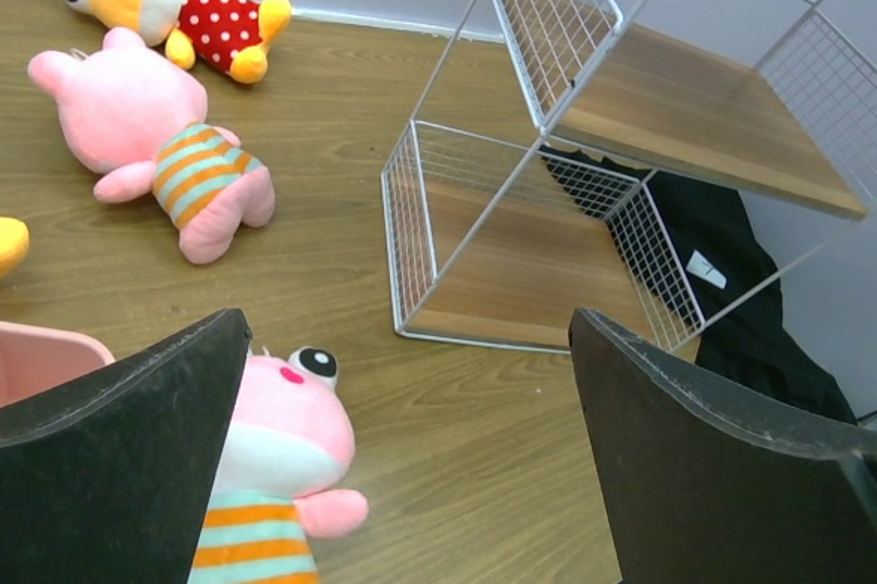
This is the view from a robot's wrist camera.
Relative to the gripper, how far over to the left or right is the pink divided tray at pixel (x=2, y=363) (centimeters)? Reply in plain English. -> 23.2 cm left.
How far in the gripper's pointing direction does the pink divided tray lie beyond the fingertips (centimeters)? Reply in plain English. -> 7.7 cm along the approach axis.
